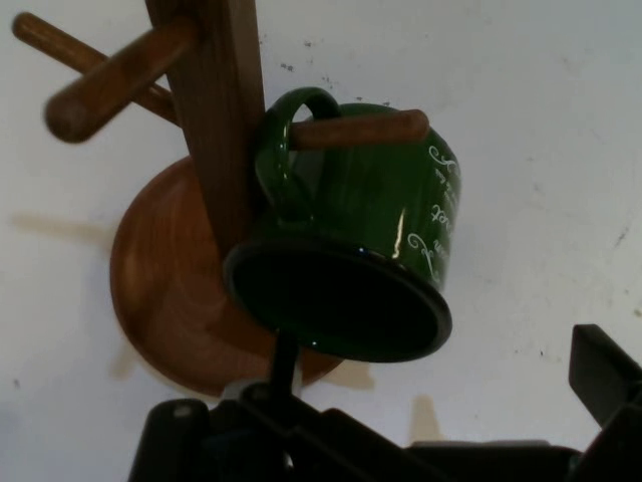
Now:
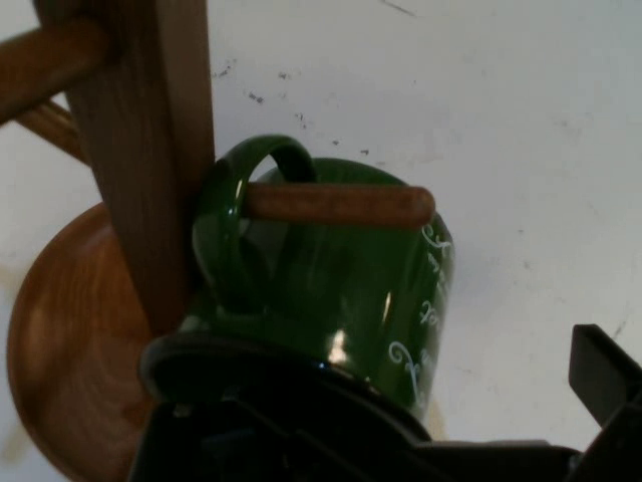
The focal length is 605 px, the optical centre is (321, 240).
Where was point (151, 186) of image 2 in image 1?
[225, 130]
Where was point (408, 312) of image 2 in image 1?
[421, 212]
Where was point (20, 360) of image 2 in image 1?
[122, 295]
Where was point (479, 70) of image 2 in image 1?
[484, 20]
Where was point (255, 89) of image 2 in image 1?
[285, 59]
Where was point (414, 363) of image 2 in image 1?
[429, 249]
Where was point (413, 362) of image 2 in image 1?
[428, 248]
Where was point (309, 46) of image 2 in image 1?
[329, 15]
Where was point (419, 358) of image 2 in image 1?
[433, 246]
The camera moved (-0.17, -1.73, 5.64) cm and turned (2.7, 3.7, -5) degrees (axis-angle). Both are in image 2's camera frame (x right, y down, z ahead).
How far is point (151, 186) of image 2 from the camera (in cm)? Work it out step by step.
Same point in image 1: (225, 130)
Lens distortion: small
With the camera's turn undone = (225, 130) rotated by (-2.7, -3.7, 5) degrees = (194, 148)
Shift in x = 194 − 151 = 43 px
Pixels from centre = 194 − 321 = -127 px
Depth = (focal length × move right − pixels from centre × move ahead) / shift = (605 × (-0.17) − (-127) × 5.64) / 43 = (-102.85 − (-716.28)) / 43 = 613.43 / 43 = 14.3 cm
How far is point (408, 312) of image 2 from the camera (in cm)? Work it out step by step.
Same point in image 1: (421, 212)
Lens distortion: small
With the camera's turn undone = (421, 212) rotated by (-2.7, -3.7, 5) degrees = (382, 248)
Shift in y = 248 − 312 = -64 px
Pixels from centre = 248 − 240 = 8 px
Depth = (focal length × move down − pixels from centre × move ahead) / shift = (605 × (-1.73) − 8 × 5.64) / (-64) = (-1046.65 − 45.12) / (-64) = -1091.77 / (-64) = 17.1 cm
